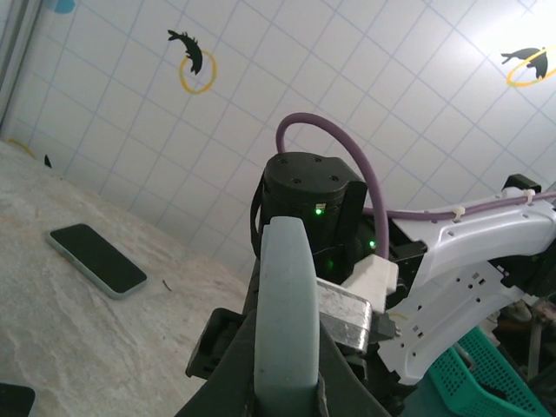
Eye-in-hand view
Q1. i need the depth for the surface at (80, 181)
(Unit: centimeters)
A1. 71.6

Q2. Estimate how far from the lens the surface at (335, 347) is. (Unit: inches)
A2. 2.8

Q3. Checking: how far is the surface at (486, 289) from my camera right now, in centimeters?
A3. 41.4

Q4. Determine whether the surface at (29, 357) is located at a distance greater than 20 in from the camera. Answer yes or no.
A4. no

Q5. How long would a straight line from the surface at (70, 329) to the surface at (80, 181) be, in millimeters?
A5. 405

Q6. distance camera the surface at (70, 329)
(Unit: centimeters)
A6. 40.9

